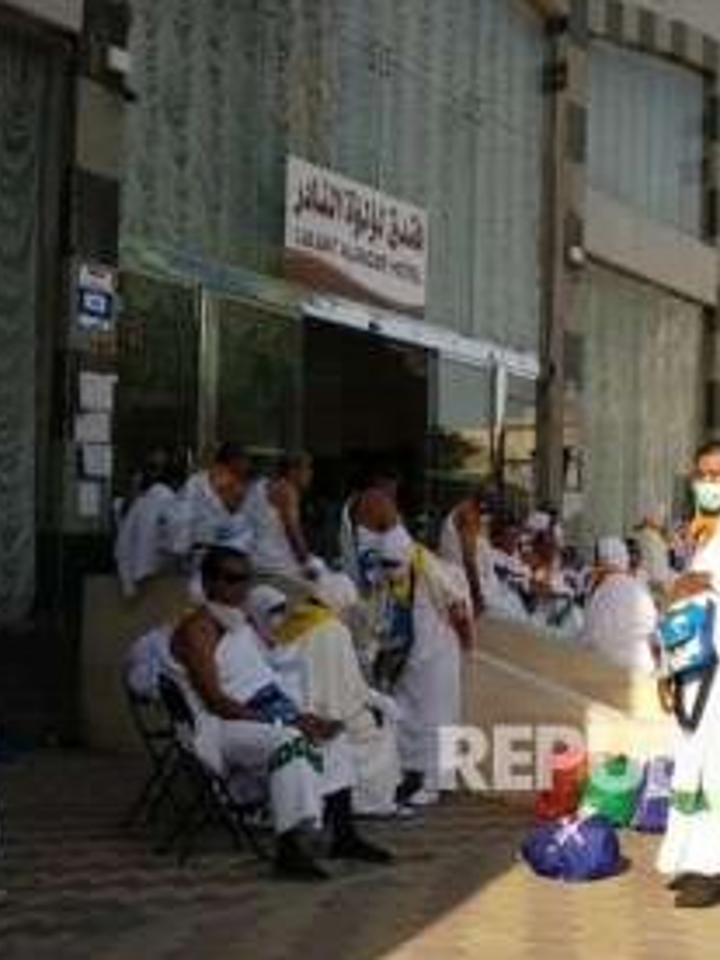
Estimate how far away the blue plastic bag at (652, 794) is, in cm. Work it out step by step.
Opposite edges: (662, 755), (646, 833)
Physical span ~ 41.6 cm
Span in pixels = sqrt((662 - 646)**2 + (833 - 755)**2) = 80 px
Focal length ~ 1870 px
Distance from the camera = focal length * physical span / span in pixels = 1870 * 41.6 / 80 = 972.4 cm
